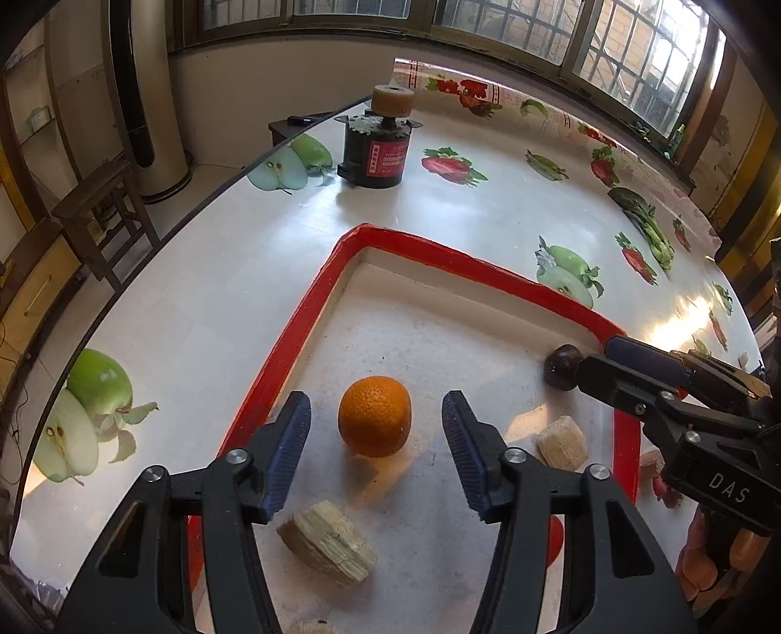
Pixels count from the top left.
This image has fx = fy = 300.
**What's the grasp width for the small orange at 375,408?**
About 2.8 centimeters across.

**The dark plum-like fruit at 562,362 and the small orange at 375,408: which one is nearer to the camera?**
The small orange, by the look of it.

